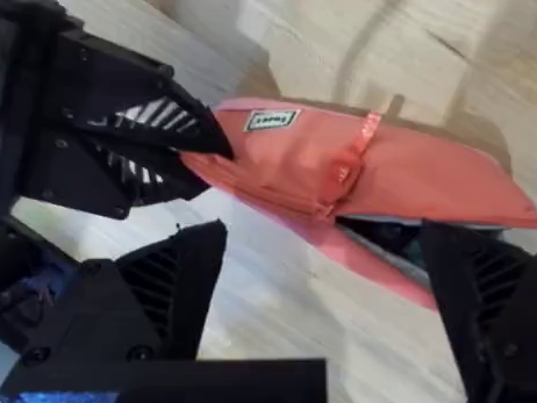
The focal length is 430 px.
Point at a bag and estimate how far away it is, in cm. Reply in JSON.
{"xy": [329, 166], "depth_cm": 24.6}
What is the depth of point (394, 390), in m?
0.398
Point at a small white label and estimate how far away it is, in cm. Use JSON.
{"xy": [266, 120], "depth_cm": 28.2}
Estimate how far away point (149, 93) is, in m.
0.216
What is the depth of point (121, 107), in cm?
21.6
